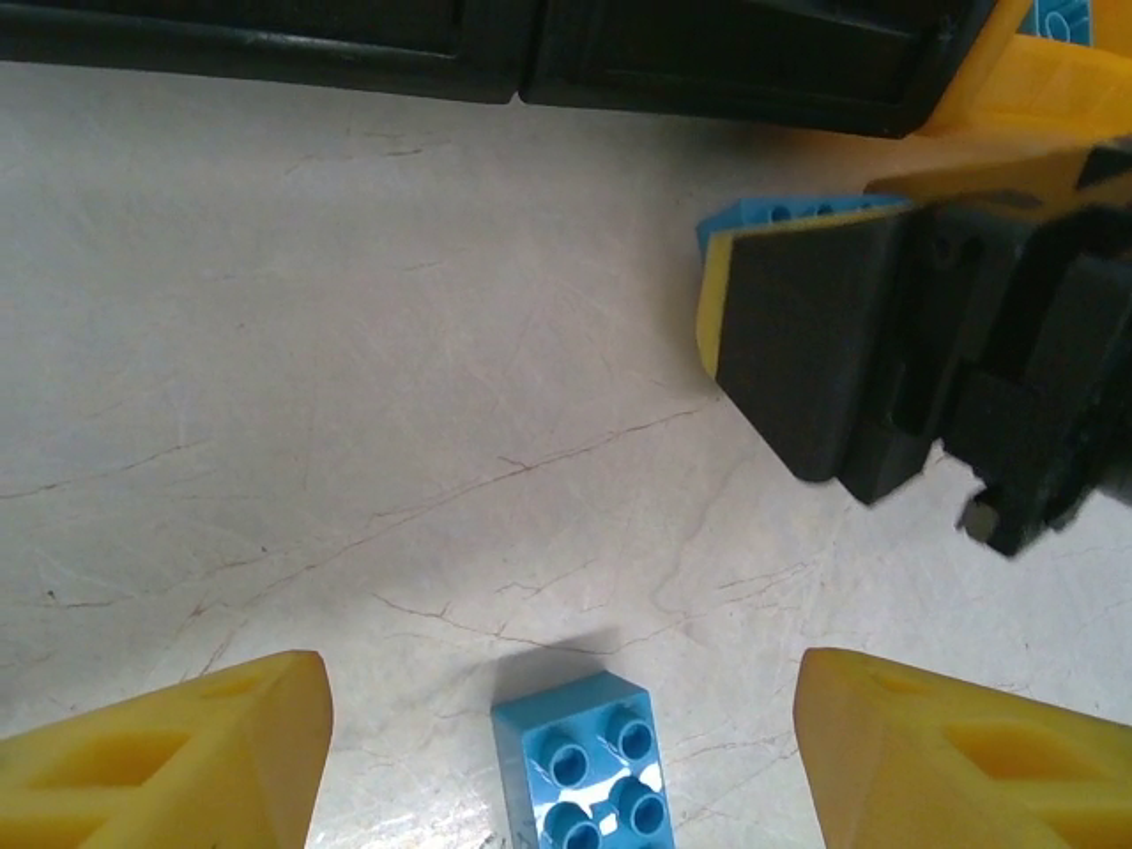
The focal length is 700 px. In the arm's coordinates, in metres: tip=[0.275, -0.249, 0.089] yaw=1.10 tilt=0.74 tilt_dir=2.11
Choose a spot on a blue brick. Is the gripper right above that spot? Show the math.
Blue brick: pixel (575, 743)
Going straight down, the gripper lands at: (423, 627)
Error right in the image ≈ 0.027 m
Error up in the image ≈ -0.022 m
Image right, in the arm's axes = (cos(yaw), sin(yaw)) = (cos(1.10), sin(1.10)) = (0.454, 0.891)
Image up, in the arm's axes = (-sin(yaw), cos(yaw)) = (-0.891, 0.454)
Move = error right · image right + error up · image up = 0.027 · (0.454, 0.891) + (-0.022) · (-0.891, 0.454) = (0.032, 0.014) m
New position = tip + move = (0.275, -0.249) + (0.032, 0.014) = (0.307, -0.235) m
Length of the move = √(0.032² + 0.014²) = 0.035 m
Lined up (within 0.02 m)? 0.035 ≥ 0.02, so no
